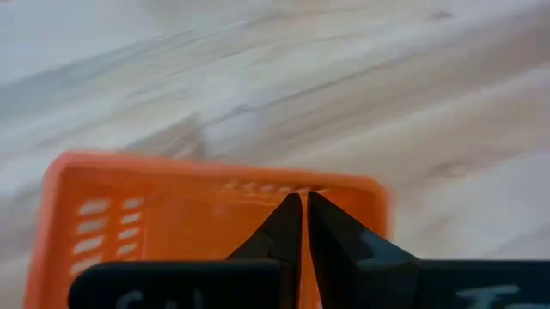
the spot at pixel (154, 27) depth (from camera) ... 15.1 centimetres.
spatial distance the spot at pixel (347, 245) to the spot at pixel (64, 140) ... 15.1 centimetres.
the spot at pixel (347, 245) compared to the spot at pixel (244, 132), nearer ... The spot at pixel (347, 245).
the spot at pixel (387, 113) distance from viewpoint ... 15.7 centimetres.
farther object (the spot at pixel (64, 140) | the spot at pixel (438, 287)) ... The spot at pixel (64, 140).
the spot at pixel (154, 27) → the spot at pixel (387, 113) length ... 13.8 centimetres.
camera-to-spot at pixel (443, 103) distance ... 16.1 centimetres.
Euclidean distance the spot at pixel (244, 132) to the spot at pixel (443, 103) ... 11.7 centimetres.
